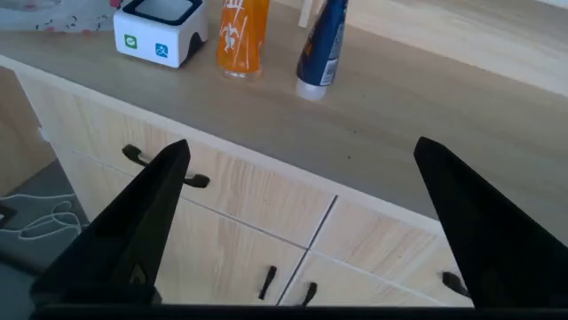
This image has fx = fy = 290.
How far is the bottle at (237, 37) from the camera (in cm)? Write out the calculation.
True size ≈ 6.0 cm
Edge pixels: (219, 35), (263, 40)
Size in the image = √((263 - 219)² + (40 - 35)²) = 44 px
Distance = focal length × true size / size in the image = 290 × 6.0 / 44 = 39.5 cm
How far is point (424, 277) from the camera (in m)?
0.421
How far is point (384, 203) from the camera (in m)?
0.330
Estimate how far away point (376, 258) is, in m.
0.421
